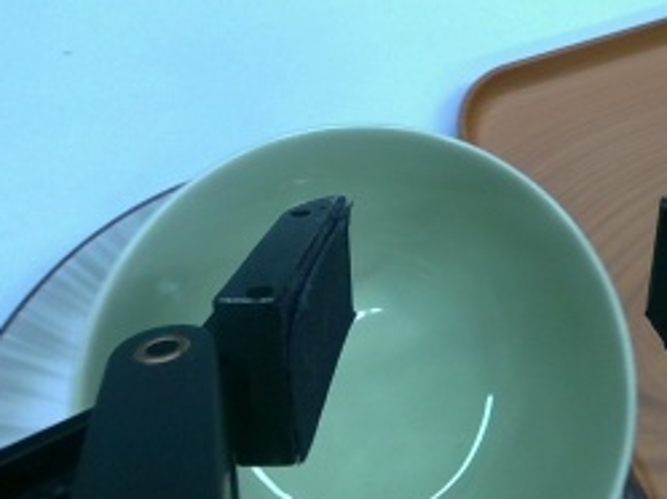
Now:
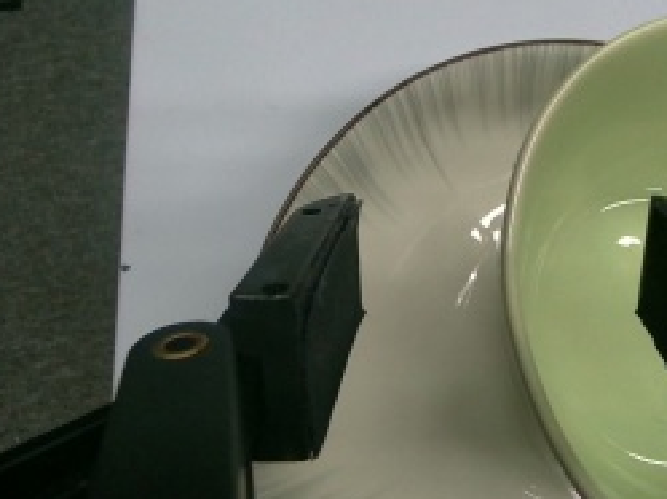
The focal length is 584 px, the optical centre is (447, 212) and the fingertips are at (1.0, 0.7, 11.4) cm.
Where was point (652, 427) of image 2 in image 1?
[361, 492]
